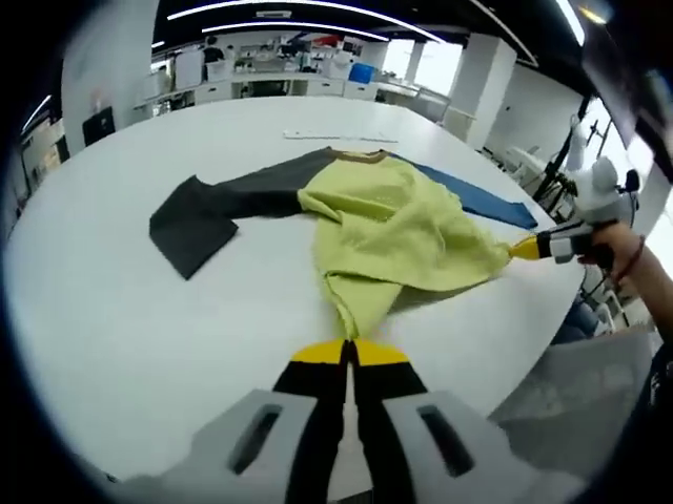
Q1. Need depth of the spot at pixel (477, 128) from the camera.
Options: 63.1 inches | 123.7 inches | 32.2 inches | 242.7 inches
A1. 123.7 inches

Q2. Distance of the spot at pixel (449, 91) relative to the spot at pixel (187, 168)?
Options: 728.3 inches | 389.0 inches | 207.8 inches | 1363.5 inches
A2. 207.8 inches

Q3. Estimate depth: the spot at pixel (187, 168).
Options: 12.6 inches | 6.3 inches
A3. 12.6 inches

